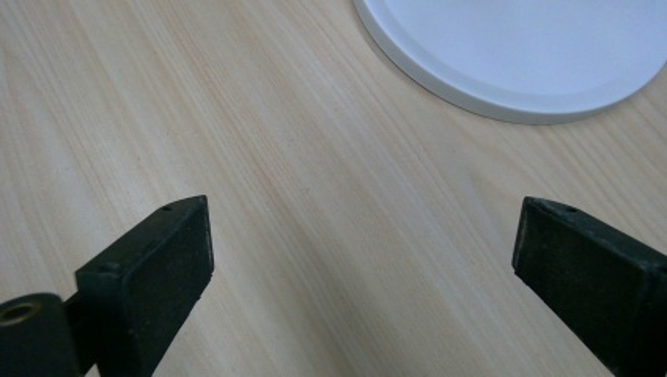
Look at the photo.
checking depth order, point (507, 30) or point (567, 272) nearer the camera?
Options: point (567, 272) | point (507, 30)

point (567, 272)

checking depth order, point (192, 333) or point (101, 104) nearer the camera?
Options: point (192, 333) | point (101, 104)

point (192, 333)

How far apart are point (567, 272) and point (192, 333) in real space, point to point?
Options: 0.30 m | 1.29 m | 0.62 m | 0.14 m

0.14 m

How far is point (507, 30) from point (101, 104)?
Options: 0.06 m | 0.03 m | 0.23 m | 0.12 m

0.23 m

